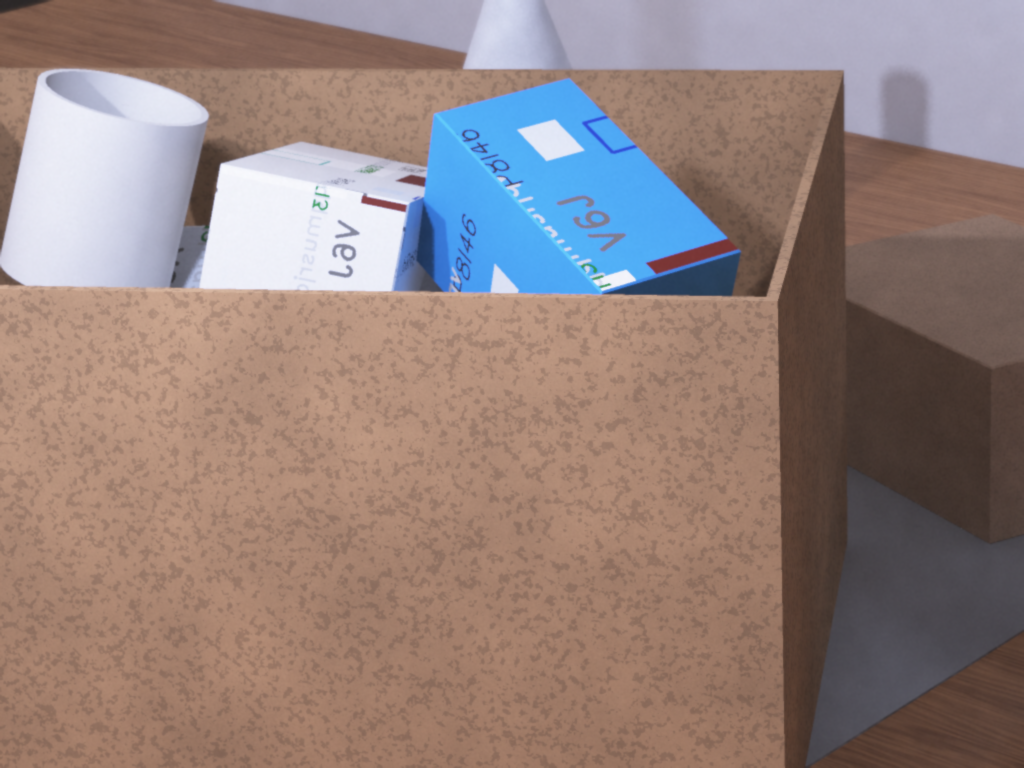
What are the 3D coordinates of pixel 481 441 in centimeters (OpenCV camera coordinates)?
(-1.1, 2.0, 112.4)

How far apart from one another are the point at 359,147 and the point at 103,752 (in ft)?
1.10

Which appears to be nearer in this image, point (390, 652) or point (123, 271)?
point (390, 652)

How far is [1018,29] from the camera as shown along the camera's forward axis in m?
1.94

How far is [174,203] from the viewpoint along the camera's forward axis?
1305 millimetres

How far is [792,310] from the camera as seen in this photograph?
1143 mm

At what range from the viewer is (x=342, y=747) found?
1178mm

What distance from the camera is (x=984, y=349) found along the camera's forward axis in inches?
55.90

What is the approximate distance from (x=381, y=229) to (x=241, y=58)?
3.534 ft

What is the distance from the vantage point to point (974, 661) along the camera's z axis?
4.327 feet

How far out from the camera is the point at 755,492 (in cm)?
111.3

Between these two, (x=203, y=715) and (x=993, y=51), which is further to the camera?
(x=993, y=51)

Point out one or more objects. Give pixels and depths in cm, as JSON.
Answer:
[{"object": "box", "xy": [941, 370], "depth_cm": 143.4}]

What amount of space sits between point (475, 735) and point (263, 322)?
174 mm

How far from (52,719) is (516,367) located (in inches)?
9.22

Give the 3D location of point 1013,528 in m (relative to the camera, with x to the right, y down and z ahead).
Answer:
(0.226, 0.065, 1.432)

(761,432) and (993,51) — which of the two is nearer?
(761,432)

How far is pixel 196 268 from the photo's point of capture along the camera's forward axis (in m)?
1.35
